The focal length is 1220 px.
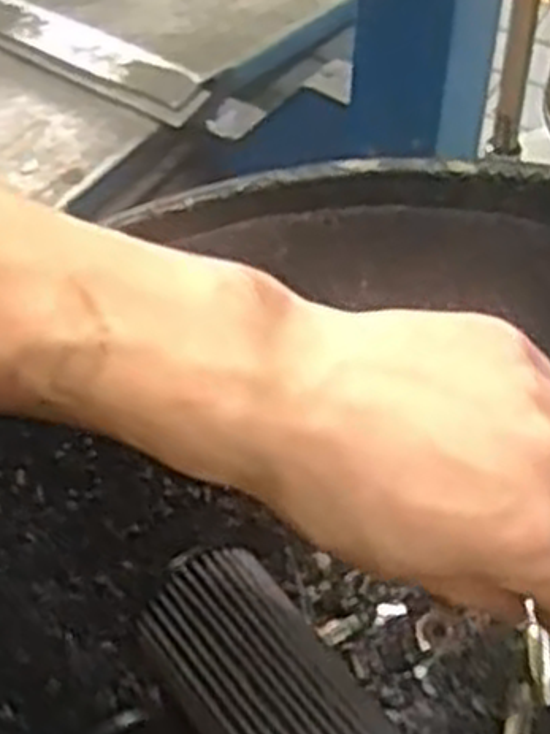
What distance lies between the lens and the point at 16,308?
345mm

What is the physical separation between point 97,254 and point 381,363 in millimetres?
93

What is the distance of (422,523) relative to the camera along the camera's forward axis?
0.36 metres

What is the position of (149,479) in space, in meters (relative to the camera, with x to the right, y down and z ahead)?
(-0.048, 0.042, 0.483)

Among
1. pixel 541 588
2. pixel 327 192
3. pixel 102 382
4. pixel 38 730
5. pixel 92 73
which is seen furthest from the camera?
pixel 92 73

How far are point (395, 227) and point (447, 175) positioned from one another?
0.110 ft

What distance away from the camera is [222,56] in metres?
2.25

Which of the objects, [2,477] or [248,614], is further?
[2,477]

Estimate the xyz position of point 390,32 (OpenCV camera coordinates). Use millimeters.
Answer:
(174, -506, 1796)

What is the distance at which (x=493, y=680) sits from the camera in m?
0.45

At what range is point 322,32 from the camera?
2.38m

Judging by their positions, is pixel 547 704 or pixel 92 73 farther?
pixel 92 73

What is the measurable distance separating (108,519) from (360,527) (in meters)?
0.13

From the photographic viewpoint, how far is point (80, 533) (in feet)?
1.52

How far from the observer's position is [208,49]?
225.6cm

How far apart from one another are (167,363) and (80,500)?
0.13 meters

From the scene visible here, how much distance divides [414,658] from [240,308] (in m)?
0.17

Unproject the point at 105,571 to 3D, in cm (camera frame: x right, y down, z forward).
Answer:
(-6.1, 7.3, 46.0)

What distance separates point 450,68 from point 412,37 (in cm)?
9.0

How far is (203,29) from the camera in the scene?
2.30 m

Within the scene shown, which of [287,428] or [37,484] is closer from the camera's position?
[287,428]

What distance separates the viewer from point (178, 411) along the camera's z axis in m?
0.35

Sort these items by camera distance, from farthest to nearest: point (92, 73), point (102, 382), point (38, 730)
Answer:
point (92, 73) > point (38, 730) > point (102, 382)
